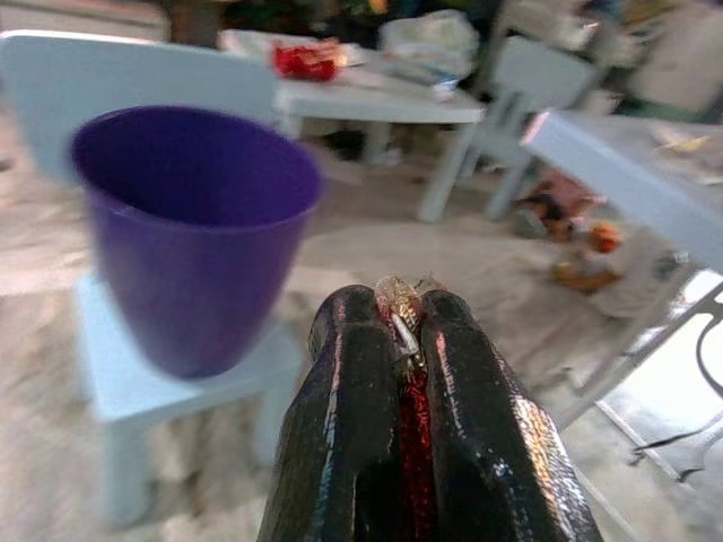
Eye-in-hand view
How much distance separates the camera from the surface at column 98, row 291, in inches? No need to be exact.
Around 29 in.

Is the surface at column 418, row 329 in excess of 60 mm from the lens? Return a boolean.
true

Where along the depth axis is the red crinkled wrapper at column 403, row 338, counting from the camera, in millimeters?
88 mm, roughly.

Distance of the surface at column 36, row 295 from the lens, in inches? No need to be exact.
41 in, roughly.

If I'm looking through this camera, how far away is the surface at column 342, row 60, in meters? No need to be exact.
Close to 1.24 m.

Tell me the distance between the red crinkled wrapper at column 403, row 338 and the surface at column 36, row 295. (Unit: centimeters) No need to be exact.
Roughly 121 cm.

